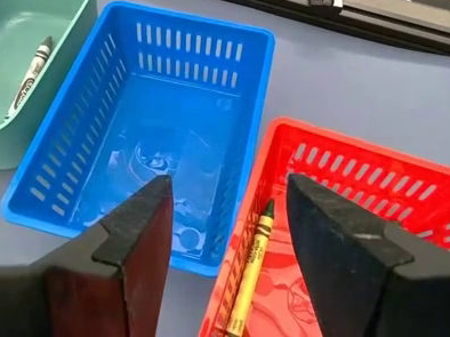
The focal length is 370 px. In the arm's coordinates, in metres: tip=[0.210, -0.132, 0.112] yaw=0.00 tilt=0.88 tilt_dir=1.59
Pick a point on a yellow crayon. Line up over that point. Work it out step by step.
Yellow crayon: pixel (254, 262)
Going straight down, the gripper lands at: (226, 246)
Offset right in the picture ≈ 0.017 m
Offset up in the picture ≈ 0.001 m
Picture right, in the arm's axes = (cos(yaw), sin(yaw)) = (cos(0.00), sin(0.00)) = (1.000, 0.000)
Picture up, in the arm's axes = (-sin(yaw), cos(yaw)) = (0.000, 1.000)
Move = offset right × picture right + offset up × picture up = 0.017 × (1.000, 0.000) + 0.001 × (0.000, 1.000) = (0.017, 0.001) m
Target = tip + move = (0.210, -0.132) + (0.017, 0.001) = (0.227, -0.131) m
Distance to move = √(0.017² + 0.001²) = 0.017 m
Lined up before the move (within 0.02 m)? 0.017 < 0.02, so yes
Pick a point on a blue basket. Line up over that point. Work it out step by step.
Blue basket: pixel (158, 106)
Going straight down, the gripper lands at: (226, 246)
Offset right in the picture ≈ -0.043 m
Offset up in the picture ≈ 0.111 m
Picture right, in the arm's axes = (cos(yaw), sin(yaw)) = (cos(0.00), sin(0.00)) = (1.000, 0.000)
Picture up, in the arm's axes = (-sin(yaw), cos(yaw)) = (0.000, 1.000)
Move = offset right × picture right + offset up × picture up = -0.043 × (1.000, 0.000) + 0.111 × (0.000, 1.000) = (-0.043, 0.111) m
Target = tip + move = (0.210, -0.132) + (-0.043, 0.111) = (0.167, -0.021) m
Distance to move = √((-0.043)² + 0.111²) = 0.119 m
Lined up before the move (within 0.02 m)? 0.119 ≥ 0.02, so no
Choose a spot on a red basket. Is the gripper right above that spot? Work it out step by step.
Red basket: pixel (426, 195)
Going straight down, the gripper lands at: (226, 246)
Offset right in the picture ≈ 0.111 m
Offset up in the picture ≈ 0.031 m
Picture right, in the arm's axes = (cos(yaw), sin(yaw)) = (cos(0.00), sin(0.00)) = (1.000, 0.000)
Picture up, in the arm's axes = (-sin(yaw), cos(yaw)) = (0.000, 1.000)
Move = offset right × picture right + offset up × picture up = 0.111 × (1.000, 0.000) + 0.031 × (0.000, 1.000) = (0.111, 0.031) m
Target = tip + move = (0.210, -0.132) + (0.111, 0.031) = (0.321, -0.101) m
Distance to move = √(0.111² + 0.031²) = 0.115 m
Lined up (within 0.02 m)? 0.115 ≥ 0.02, so no
